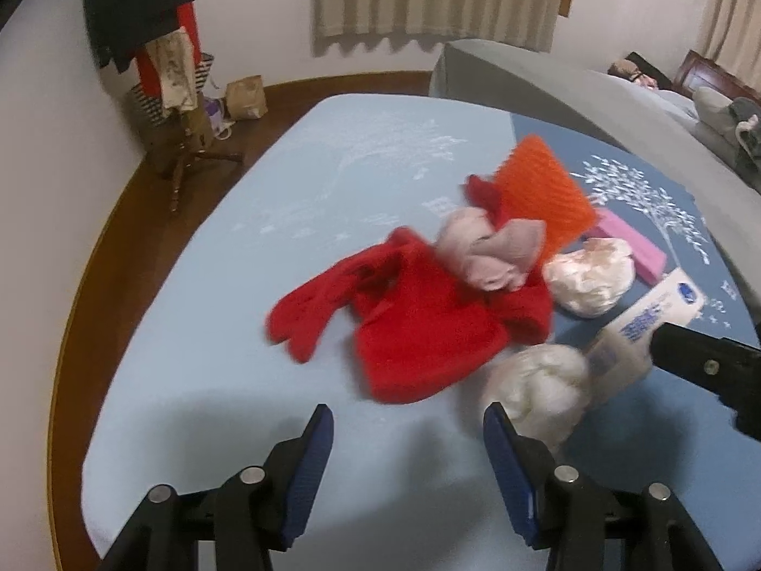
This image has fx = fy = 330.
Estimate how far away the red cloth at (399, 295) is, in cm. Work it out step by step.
True size ≈ 8.4 cm
Opposite edges: (375, 245), (443, 388)
Apparent size = √((443 - 375)² + (388 - 245)²) = 158 px
Depth = focal length · true size / apparent size = 330 · 8.4 / 158 = 17.5 cm
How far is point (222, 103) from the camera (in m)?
1.406
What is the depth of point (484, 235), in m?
0.167
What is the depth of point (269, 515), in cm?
6.4
